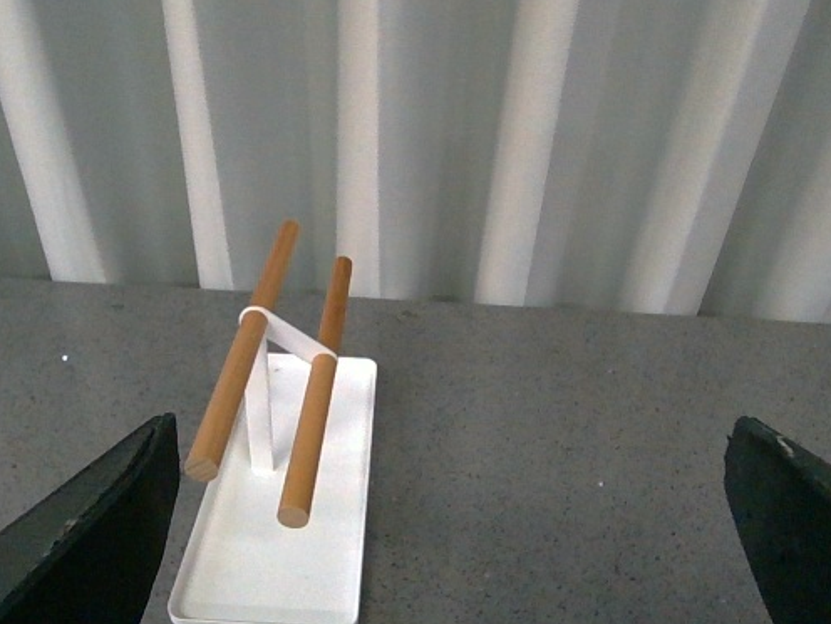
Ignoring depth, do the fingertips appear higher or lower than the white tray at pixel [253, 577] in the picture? higher
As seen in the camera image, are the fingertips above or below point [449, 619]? above
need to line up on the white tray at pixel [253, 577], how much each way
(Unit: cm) left by 8.8 cm, down by 27.6 cm
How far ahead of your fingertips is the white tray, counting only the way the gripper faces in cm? 18.9 cm
